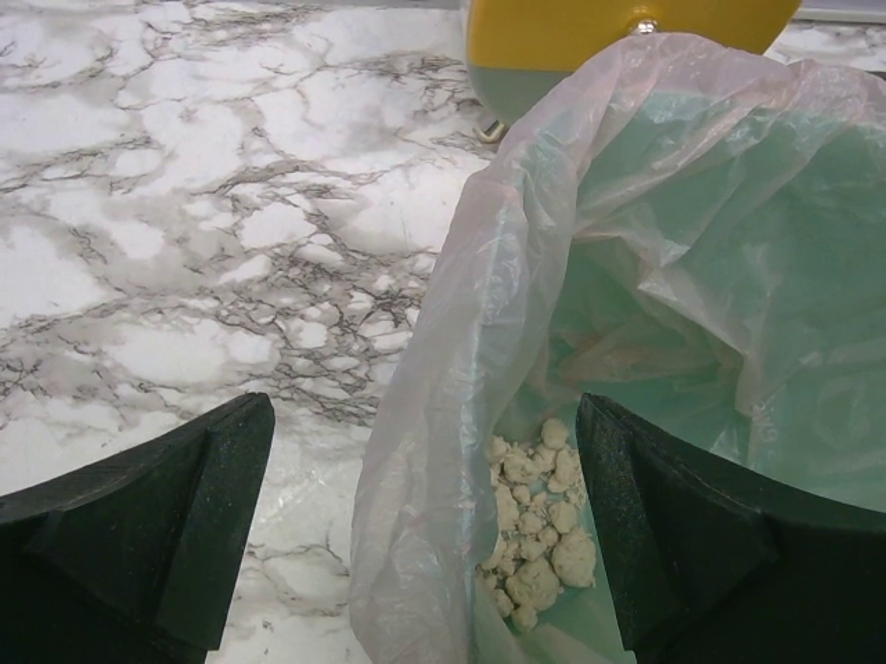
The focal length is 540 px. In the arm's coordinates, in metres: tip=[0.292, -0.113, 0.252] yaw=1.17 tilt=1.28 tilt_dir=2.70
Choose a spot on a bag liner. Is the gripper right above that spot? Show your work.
Bag liner: pixel (456, 346)
Going straight down, the gripper lands at: (423, 407)
Gap right in the picture ≈ 0.006 m
Gap up in the picture ≈ 0.010 m
Picture right, in the arm's axes = (cos(yaw), sin(yaw)) = (cos(1.17), sin(1.17)) = (0.390, 0.921)
Picture up, in the arm's axes = (-sin(yaw), cos(yaw)) = (-0.921, 0.390)
Move = gap right × picture right + gap up × picture up = 0.006 × (0.390, 0.921) + 0.010 × (-0.921, 0.390) = (-0.007, 0.009) m
Target = tip + move = (0.292, -0.113) + (-0.007, 0.009) = (0.285, -0.104) m
Length of the move = √((-0.007)² + 0.009²) = 0.011 m
Lined up (within 0.02 m)? 0.011 < 0.02, so yes
